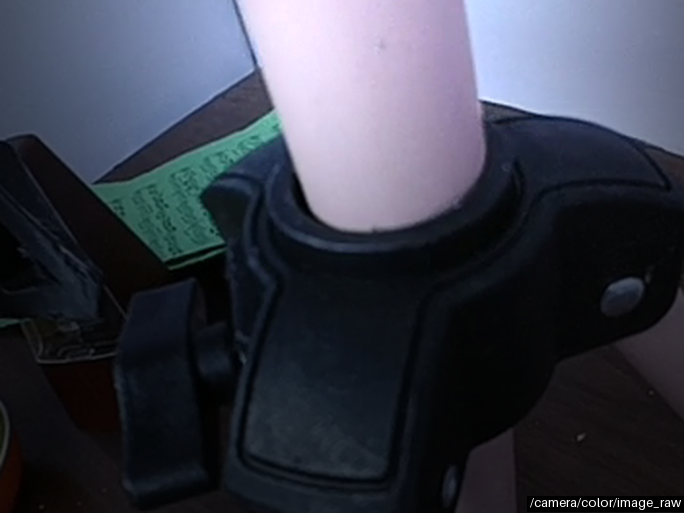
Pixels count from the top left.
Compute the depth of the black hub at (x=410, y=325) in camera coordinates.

5.4 cm

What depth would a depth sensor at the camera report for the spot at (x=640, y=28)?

47.3 cm

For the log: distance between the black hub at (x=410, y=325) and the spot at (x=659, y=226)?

3.4 cm

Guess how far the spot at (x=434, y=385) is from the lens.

5.3 cm

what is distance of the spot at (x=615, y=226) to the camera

6.6 cm

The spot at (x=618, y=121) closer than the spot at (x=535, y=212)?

nope

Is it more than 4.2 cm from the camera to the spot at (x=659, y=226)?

yep

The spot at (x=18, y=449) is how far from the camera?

39.1 cm

